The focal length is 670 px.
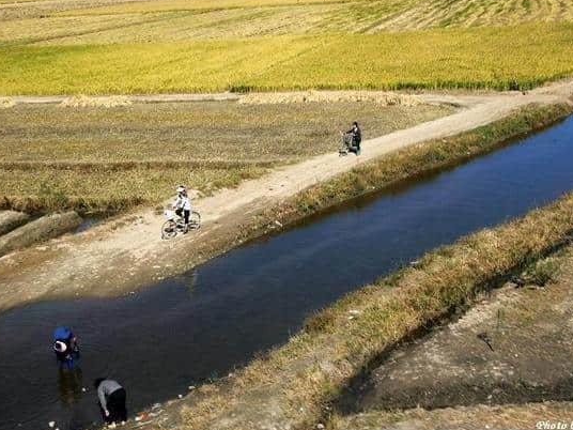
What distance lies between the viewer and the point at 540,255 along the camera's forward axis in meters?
21.6

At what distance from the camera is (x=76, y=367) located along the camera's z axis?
17564 mm

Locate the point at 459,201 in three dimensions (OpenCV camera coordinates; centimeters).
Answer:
(737, -57, 2865)

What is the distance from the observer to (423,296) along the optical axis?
19330 mm

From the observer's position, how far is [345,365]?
1650 cm

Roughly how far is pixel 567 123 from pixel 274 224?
23.3 metres

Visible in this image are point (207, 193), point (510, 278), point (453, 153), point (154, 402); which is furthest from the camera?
point (453, 153)

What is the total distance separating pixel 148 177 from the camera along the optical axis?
32.7m

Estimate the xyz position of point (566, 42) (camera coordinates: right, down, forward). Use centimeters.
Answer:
(2568, -1586, 6145)

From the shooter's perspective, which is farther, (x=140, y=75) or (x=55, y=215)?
(x=140, y=75)

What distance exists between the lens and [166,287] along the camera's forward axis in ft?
71.4

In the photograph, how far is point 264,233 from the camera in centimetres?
2621

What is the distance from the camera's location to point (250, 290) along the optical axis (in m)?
21.6

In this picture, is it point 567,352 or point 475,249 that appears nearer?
point 567,352

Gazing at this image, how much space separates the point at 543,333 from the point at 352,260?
7800mm

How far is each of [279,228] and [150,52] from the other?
5374cm

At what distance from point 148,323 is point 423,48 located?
50775 millimetres

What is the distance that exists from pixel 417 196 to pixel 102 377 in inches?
676

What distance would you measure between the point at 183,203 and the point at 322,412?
455 inches

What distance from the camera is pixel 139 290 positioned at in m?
21.6

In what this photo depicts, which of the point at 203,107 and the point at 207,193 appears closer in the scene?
the point at 207,193

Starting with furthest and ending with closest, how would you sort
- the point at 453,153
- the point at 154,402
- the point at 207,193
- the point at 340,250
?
the point at 453,153 → the point at 207,193 → the point at 340,250 → the point at 154,402

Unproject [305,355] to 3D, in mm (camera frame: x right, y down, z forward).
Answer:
(469, 3518, 16869)
